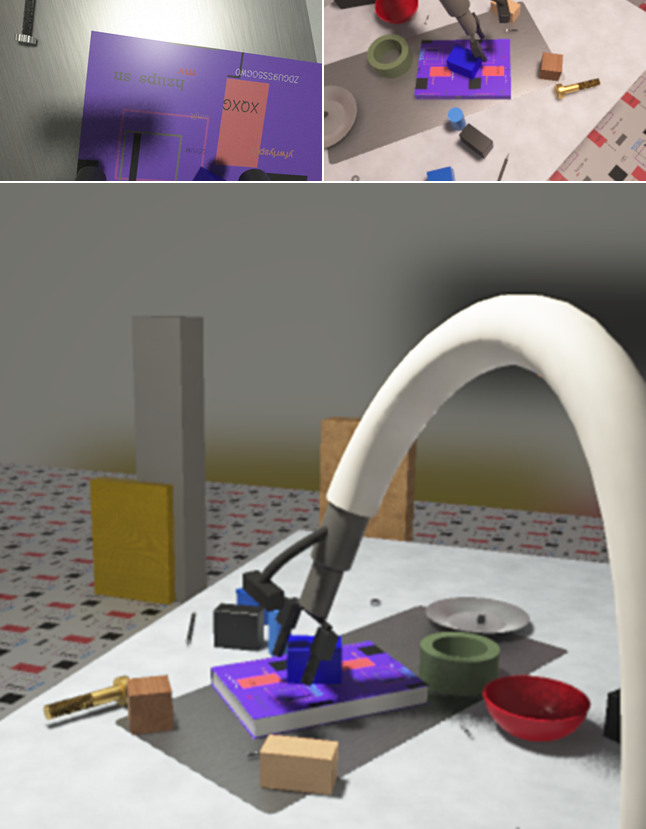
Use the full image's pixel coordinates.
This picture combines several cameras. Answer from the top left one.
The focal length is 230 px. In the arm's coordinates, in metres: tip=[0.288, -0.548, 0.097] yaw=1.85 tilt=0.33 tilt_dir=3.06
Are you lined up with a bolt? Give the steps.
Bolt: at (26, 24)
Going straight down, the gripper lands at: (163, 155)
Offset right in the picture ≈ -0.085 m
Offset up in the picture ≈ 0.077 m
Picture right, in the arm's axes = (cos(yaw), sin(yaw)) = (cos(1.85), sin(1.85)) = (-0.276, 0.961)
Picture up, in the arm's axes = (-sin(yaw), cos(yaw)) = (-0.961, -0.276)
Move = offset right × picture right + offset up × picture up = -0.085 × (-0.276, 0.961) + 0.077 × (-0.961, -0.276) = (-0.051, -0.103) m
New position = tip + move = (0.288, -0.548) + (-0.051, -0.103) = (0.237, -0.651) m
Distance to move = √((-0.051)² + (-0.103)²) = 0.115 m
Lined up (within 0.02 m)? 0.115 ≥ 0.02, so no
